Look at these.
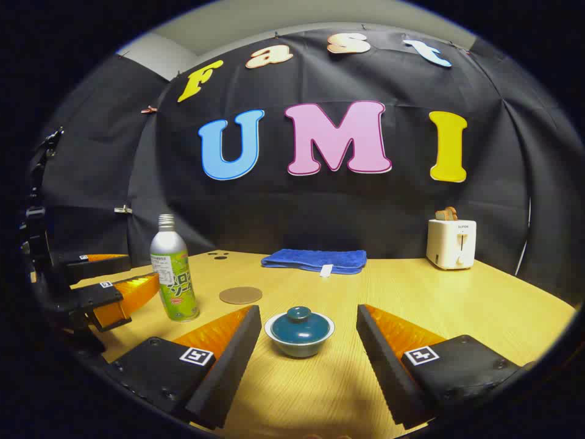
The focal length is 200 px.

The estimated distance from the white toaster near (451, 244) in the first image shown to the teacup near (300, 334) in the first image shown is 517 millimeters.
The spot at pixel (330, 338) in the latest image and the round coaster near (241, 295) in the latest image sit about 239 millimeters from each other.
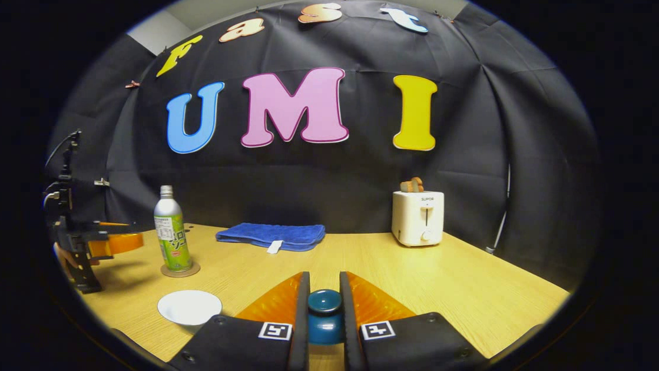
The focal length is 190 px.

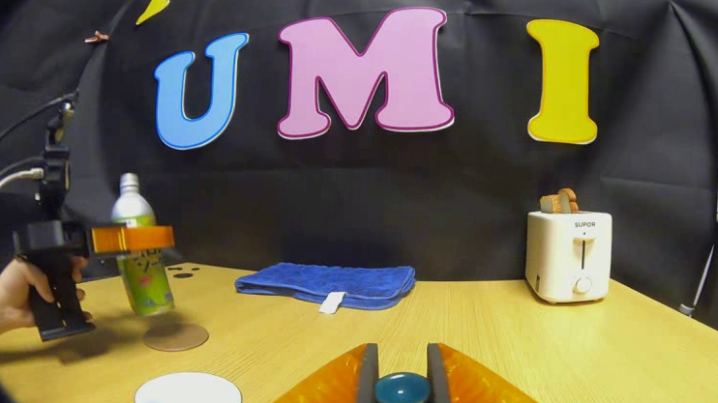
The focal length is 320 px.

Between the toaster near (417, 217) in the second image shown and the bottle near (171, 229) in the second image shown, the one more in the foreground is the bottle.
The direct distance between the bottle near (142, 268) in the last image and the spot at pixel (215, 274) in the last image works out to 504 millimeters.
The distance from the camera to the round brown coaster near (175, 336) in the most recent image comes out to 341 millimeters.
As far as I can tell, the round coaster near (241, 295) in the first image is 394 millimeters from the camera.
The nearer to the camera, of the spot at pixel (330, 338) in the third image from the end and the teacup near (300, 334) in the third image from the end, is the teacup near (300, 334) in the third image from the end.
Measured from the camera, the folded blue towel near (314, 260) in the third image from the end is 654 millimeters away.
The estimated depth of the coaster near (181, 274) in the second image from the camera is 252 millimeters.
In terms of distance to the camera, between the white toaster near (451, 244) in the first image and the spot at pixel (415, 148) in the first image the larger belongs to the spot at pixel (415, 148) in the first image.
